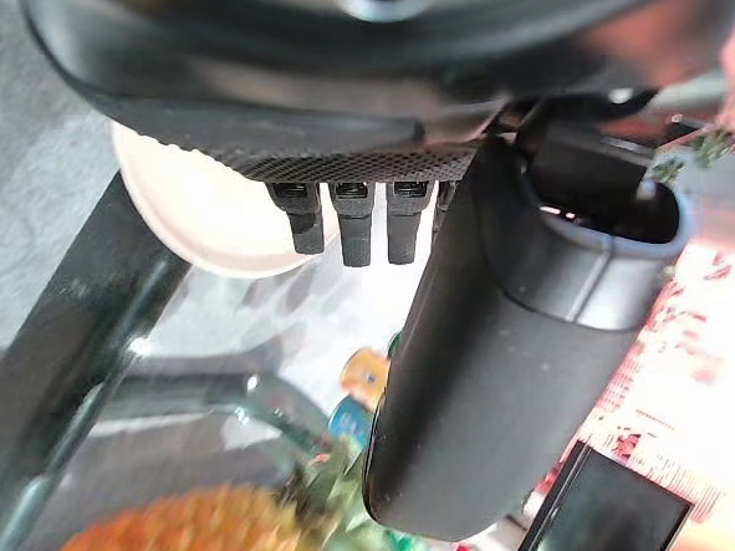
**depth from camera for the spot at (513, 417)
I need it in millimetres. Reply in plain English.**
The spot at (513, 417) is at a depth of 62 millimetres.

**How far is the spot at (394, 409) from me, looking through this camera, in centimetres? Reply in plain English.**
The spot at (394, 409) sits 7.7 centimetres from the camera.

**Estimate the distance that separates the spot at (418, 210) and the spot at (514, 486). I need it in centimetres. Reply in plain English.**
A string stretched from the spot at (418, 210) to the spot at (514, 486) would measure 10.4 centimetres.

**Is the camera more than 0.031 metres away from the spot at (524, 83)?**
Yes.

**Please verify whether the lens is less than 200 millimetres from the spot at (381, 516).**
Yes.

